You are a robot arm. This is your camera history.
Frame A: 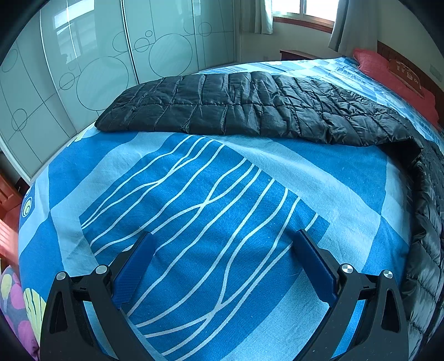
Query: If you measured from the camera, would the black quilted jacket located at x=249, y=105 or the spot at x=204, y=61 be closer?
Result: the black quilted jacket located at x=249, y=105
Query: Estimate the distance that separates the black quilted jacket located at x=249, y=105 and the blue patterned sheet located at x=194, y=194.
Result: 12.2 centimeters
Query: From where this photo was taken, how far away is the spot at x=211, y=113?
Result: 17.1 centimeters
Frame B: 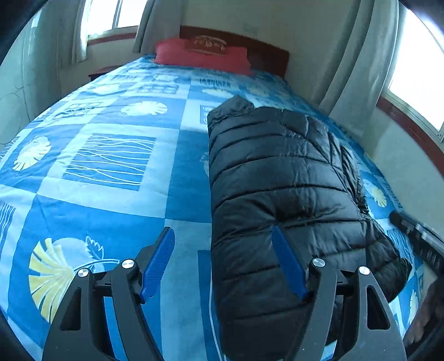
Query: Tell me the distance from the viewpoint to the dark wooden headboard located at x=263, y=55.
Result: 130.5 centimeters
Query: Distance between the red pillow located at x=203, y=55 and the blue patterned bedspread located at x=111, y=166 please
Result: 125.0 centimeters
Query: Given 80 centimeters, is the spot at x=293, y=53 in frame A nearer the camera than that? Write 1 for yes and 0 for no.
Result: 0
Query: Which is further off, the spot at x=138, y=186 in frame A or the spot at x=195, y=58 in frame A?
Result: the spot at x=195, y=58 in frame A
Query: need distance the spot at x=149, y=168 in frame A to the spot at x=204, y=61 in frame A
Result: 199.7 centimeters
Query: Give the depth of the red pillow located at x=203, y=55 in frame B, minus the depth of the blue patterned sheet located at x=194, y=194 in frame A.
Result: 89.8 centimeters
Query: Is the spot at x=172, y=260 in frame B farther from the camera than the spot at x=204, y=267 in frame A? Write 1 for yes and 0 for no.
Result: 1
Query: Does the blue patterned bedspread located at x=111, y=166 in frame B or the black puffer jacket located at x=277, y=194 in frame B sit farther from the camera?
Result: the blue patterned bedspread
